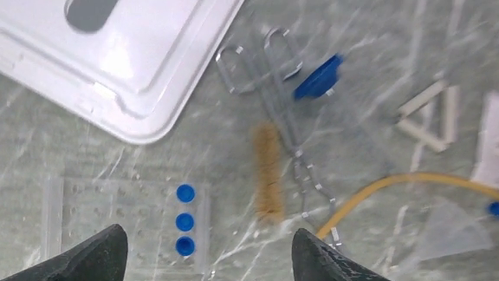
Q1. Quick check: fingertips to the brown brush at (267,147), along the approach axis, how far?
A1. Roughly 15.8 centimeters.

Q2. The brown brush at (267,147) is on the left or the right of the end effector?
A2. Right.

